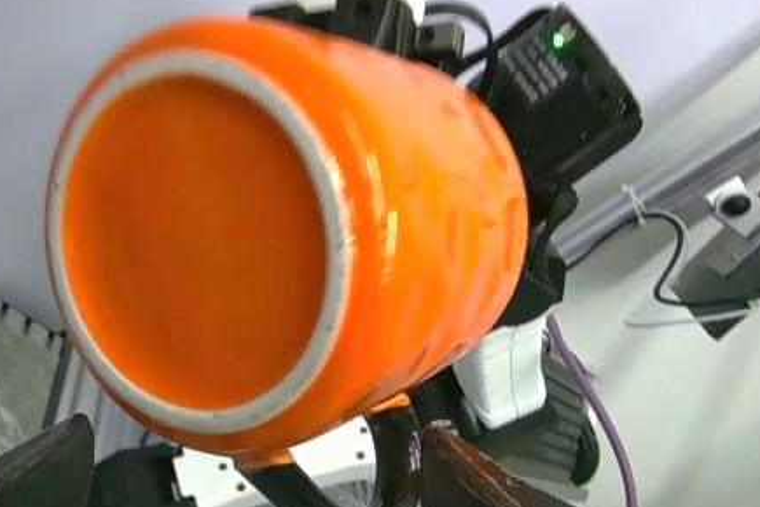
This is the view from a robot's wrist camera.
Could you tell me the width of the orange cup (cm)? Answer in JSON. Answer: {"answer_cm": 10.7}
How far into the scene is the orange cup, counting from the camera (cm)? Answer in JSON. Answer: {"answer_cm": 11.7}
